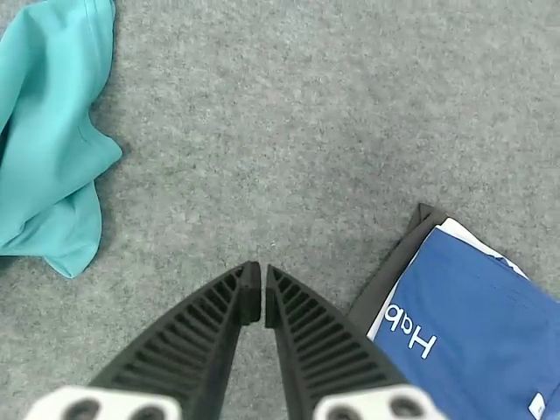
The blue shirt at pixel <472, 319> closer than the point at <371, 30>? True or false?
true
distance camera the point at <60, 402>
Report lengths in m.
0.070 m
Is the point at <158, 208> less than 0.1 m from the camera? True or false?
false
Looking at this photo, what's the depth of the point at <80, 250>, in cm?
28.0 cm
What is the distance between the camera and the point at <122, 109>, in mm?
305 mm
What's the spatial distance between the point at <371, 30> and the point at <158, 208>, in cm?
25.0 cm
